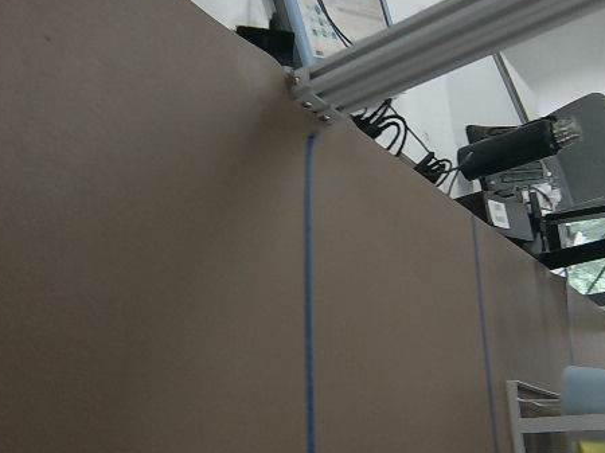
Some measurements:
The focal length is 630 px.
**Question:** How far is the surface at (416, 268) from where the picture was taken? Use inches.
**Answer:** 30.5 in

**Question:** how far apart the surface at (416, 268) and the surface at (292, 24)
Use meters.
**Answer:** 0.359 m

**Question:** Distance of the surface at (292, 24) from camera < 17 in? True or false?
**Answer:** false

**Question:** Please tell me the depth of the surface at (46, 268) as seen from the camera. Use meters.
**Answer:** 0.393 m

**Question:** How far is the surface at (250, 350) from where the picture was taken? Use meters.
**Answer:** 0.513 m

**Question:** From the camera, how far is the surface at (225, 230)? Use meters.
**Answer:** 0.524 m

